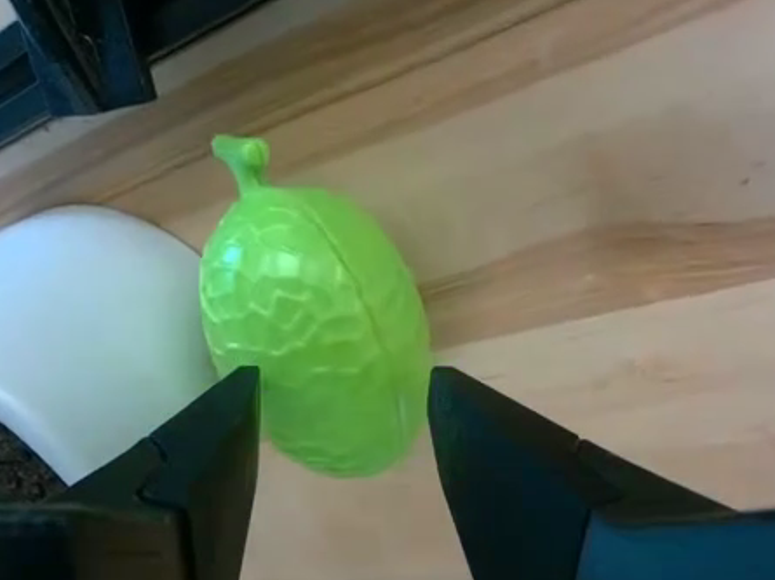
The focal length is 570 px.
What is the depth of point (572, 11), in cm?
10.8
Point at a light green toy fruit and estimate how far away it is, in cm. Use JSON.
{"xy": [317, 310], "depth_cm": 11.1}
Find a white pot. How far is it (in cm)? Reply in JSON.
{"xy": [6, 347], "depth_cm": 10.8}
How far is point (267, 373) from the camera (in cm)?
11.9
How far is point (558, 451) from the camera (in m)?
0.071
